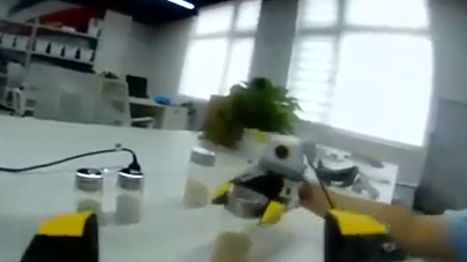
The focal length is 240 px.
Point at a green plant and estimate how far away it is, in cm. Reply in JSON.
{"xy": [260, 104], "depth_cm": 110.4}
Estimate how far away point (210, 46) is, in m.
4.032
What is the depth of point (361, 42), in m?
2.180
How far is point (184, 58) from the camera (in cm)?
454.3
